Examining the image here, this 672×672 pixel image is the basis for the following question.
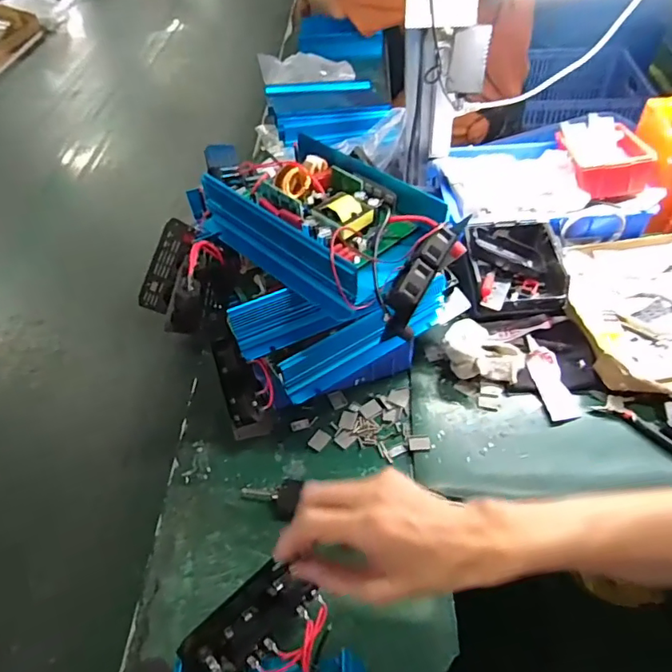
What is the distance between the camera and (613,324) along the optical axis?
2.057 feet

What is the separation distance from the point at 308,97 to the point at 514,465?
0.78 meters

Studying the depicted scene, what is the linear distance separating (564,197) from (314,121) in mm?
468

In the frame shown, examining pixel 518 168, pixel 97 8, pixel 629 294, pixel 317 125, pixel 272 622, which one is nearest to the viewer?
pixel 272 622

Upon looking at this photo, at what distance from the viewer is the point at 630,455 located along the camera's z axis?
537 millimetres

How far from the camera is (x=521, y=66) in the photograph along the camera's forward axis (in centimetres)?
130.4

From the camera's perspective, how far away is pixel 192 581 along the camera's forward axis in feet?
1.63

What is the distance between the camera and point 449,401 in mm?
616

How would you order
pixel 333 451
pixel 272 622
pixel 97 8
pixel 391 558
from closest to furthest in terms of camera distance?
pixel 391 558, pixel 272 622, pixel 333 451, pixel 97 8

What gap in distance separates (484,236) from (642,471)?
0.35 meters

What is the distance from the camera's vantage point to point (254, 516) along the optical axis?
53.9 centimetres

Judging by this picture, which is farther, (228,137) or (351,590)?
(228,137)

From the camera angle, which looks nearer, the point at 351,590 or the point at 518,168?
the point at 351,590

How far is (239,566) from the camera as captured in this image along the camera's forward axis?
0.51m

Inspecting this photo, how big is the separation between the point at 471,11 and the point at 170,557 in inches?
29.01

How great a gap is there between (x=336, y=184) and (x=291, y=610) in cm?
43.2

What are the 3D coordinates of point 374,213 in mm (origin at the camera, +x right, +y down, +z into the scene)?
(39, -123, 510)

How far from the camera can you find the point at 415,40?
69.3 centimetres

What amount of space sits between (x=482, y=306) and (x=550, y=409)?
149 millimetres

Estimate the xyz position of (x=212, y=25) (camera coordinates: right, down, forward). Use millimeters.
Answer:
(-382, -959, 1589)

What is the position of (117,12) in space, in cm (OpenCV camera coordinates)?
(-97.5, -144.8, 231.2)

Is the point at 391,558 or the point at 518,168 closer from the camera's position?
the point at 391,558

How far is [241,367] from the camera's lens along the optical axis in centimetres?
56.9
